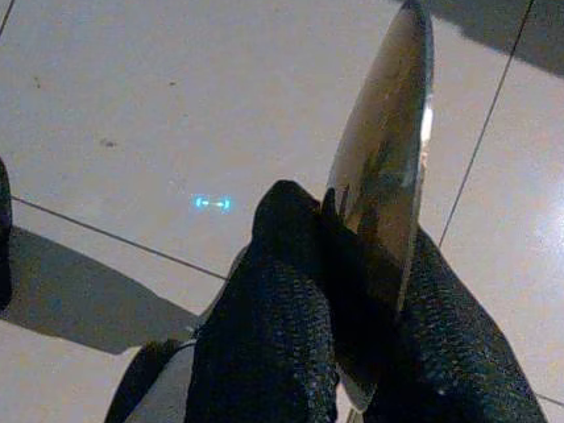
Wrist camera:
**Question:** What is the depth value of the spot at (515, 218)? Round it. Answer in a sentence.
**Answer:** It's about 0.60 meters away.

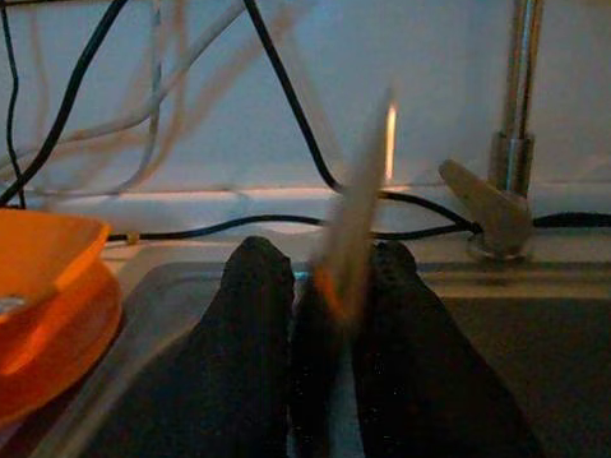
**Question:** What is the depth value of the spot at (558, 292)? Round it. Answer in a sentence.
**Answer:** It's about 0.32 meters away.

